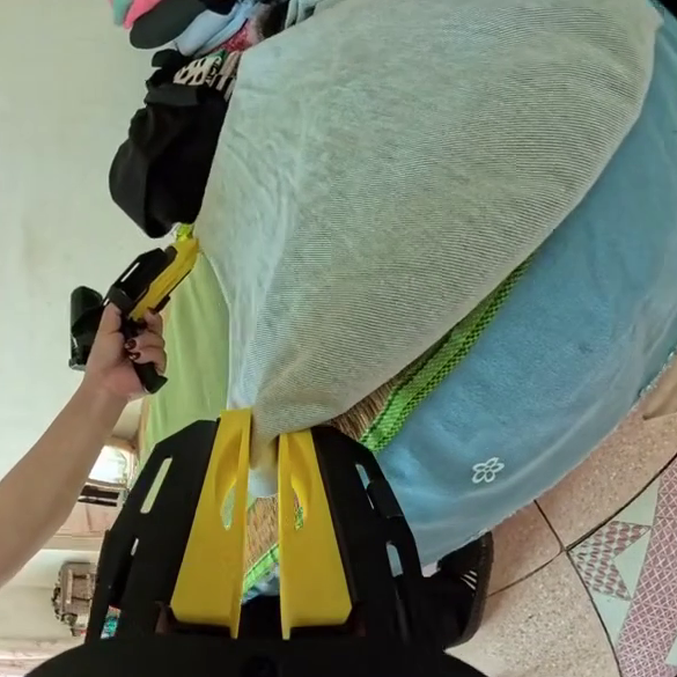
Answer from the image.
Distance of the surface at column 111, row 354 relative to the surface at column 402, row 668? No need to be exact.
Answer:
About 14 in.
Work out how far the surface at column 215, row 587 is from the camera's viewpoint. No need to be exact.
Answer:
About 2 in.
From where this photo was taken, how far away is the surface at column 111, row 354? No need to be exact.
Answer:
About 11 in.
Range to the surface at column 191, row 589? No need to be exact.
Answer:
About 2 in.
